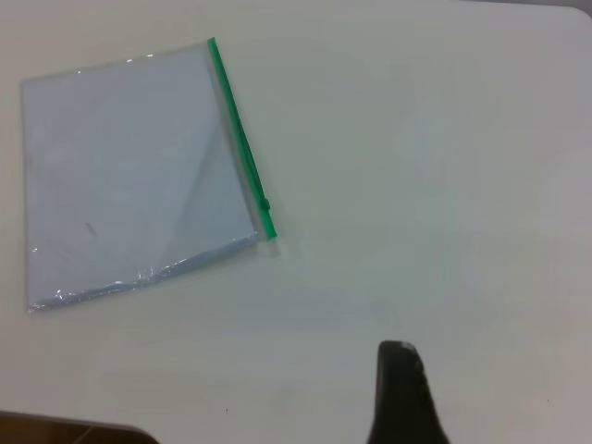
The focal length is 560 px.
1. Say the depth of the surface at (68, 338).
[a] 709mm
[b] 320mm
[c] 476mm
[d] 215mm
[c] 476mm
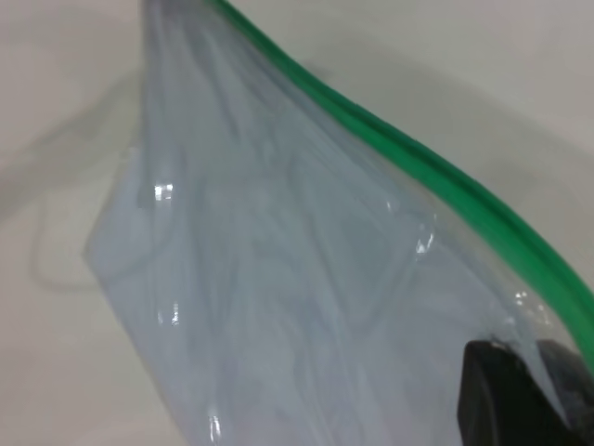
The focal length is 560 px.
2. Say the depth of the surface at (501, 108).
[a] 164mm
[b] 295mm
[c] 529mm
[b] 295mm
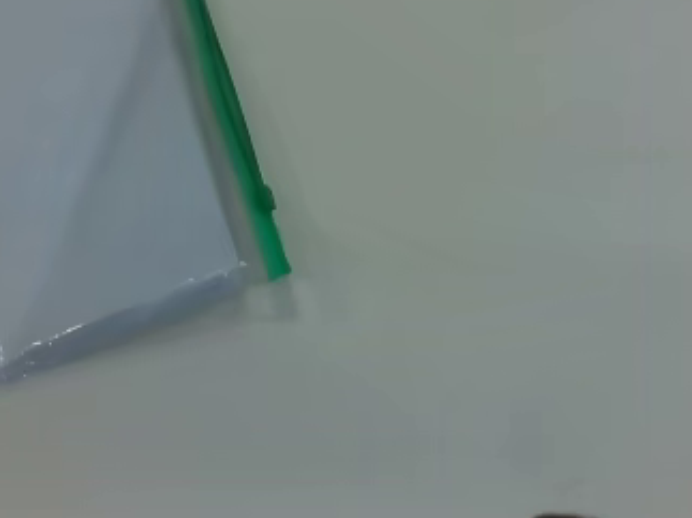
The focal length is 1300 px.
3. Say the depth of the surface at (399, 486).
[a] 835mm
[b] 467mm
[b] 467mm
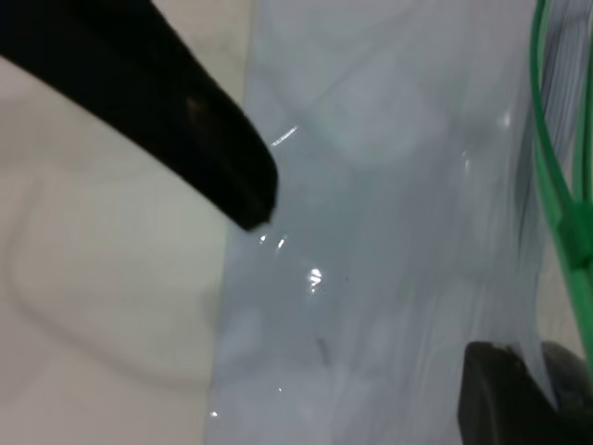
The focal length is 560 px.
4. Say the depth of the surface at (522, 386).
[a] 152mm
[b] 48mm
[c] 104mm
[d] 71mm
[c] 104mm
